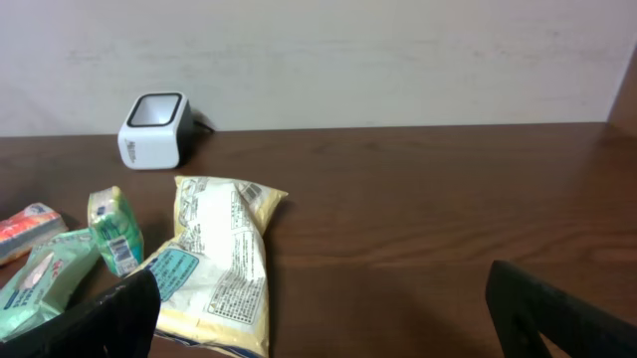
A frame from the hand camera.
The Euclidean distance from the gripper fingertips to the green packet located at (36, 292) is 292 mm.
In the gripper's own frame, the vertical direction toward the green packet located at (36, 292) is down.
